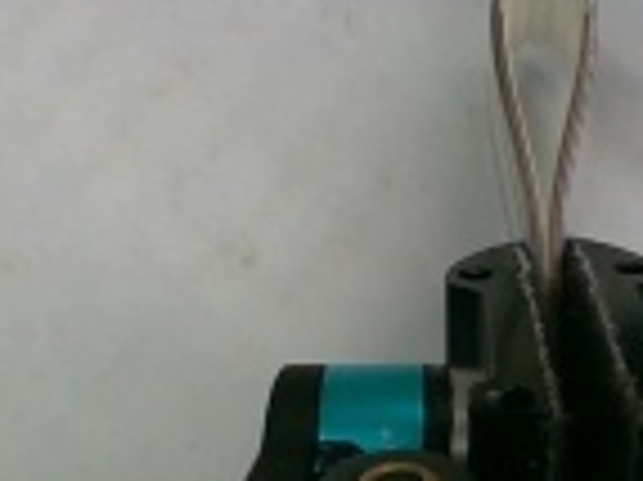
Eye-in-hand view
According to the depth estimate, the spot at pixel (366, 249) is twelve centimetres from the camera.
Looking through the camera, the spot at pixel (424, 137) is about thirteen centimetres away.
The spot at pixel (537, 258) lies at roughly ten centimetres from the camera.
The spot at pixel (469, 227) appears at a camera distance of twelve centimetres.
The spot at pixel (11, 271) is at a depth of thirteen centimetres.
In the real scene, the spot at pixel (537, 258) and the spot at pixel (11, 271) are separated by seven centimetres, point to point.
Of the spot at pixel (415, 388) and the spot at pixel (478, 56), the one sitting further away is the spot at pixel (478, 56).
